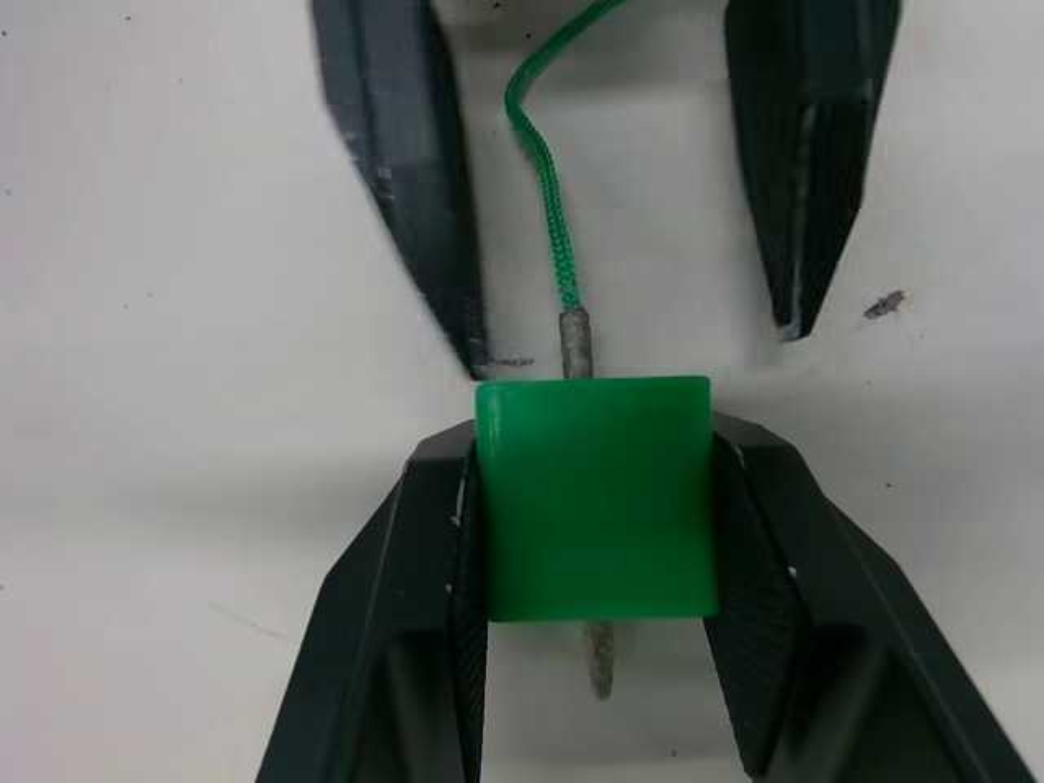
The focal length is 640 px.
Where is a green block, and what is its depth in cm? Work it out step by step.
Location: (592, 465)
Opposite edges: (593, 381), (599, 619)
Apparent size = sqrt((599 - 593)**2 + (619 - 381)**2) = 238 px
True size ~ 2.8 cm
Depth = focal length * true size / apparent size = 640 * 2.8 / 238 = 7.5 cm
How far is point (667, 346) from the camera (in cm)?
10.3
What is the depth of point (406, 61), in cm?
7.4
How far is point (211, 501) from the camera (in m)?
0.104
